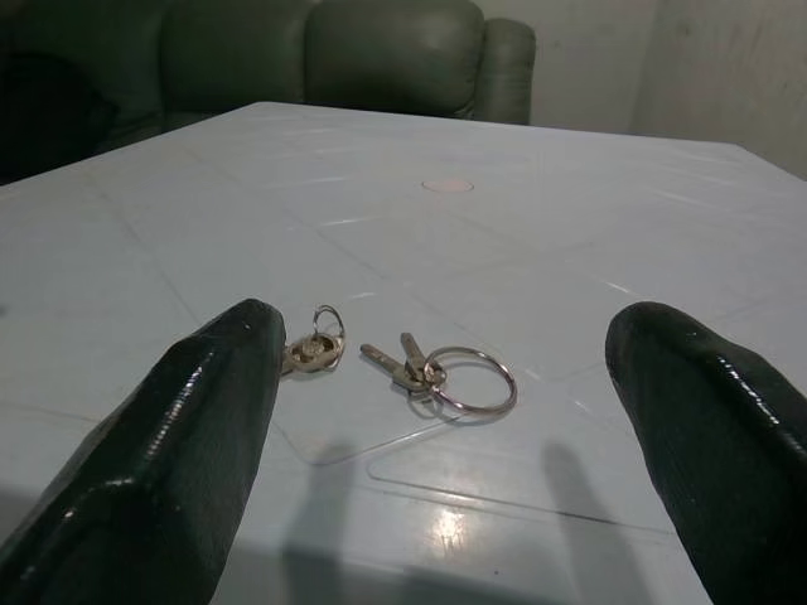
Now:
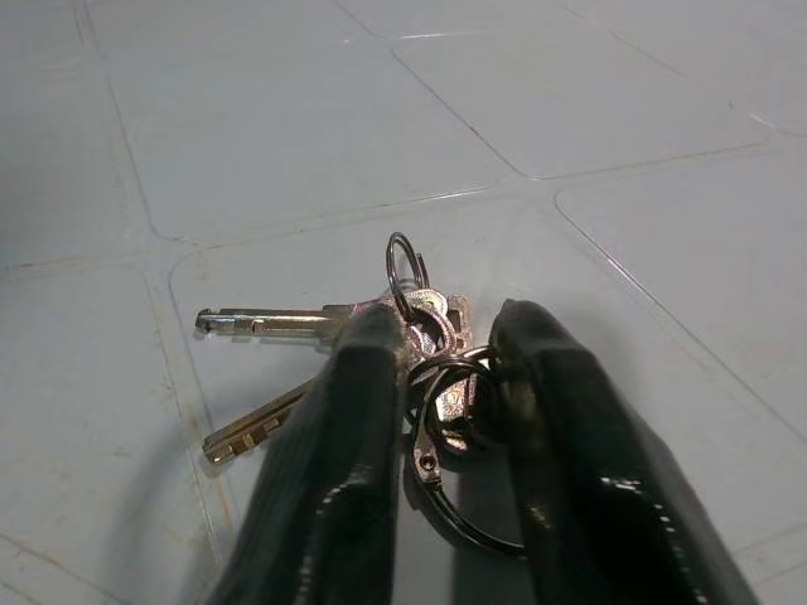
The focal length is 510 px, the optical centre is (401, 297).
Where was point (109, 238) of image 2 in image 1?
[170, 326]
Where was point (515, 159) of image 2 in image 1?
[384, 272]
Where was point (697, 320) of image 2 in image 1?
[473, 326]
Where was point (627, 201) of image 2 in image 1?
[443, 284]
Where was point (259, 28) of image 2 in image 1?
[230, 223]
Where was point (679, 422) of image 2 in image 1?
[459, 361]
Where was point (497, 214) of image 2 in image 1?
[374, 296]
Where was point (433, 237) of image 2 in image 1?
[341, 308]
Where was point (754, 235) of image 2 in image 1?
[507, 291]
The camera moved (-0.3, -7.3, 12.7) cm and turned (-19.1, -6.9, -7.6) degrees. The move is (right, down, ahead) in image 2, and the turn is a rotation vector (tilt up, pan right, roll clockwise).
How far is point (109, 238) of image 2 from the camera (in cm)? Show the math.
Match in image 1: (170, 326)
Lens distortion: small
Corrected for the turn = (170, 326) rotated by (19.1, 6.9, 7.6) degrees = (242, 128)
Shift in x = 242 - 109 = 133 px
Pixels from centre = 242 - 401 = -159 px
Depth = (focal length * move right - pixels from centre * move ahead) / shift = (510 * (-0.3) - (-159) * 12.7) / 133 = (-153 - (-2019.3)) / 133 = 1866.3 / 133 = 14.0 cm
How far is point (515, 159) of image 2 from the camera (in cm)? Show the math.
Match in image 1: (384, 272)
Lens distortion: small
Corrected for the turn = (384, 272) rotated by (19.1, 6.9, 7.6) degrees = (463, 94)
Shift in y = 94 - 159 = -65 px
Pixels from centre = 94 - 297 = -203 px
Depth = (focal length * move down - pixels from centre * move ahead) / shift = (510 * (-7.3) - (-203) * 12.7) / (-65) = (-3723 - (-2578.1)) / (-65) = -1144.9 / (-65) = 17.6 cm
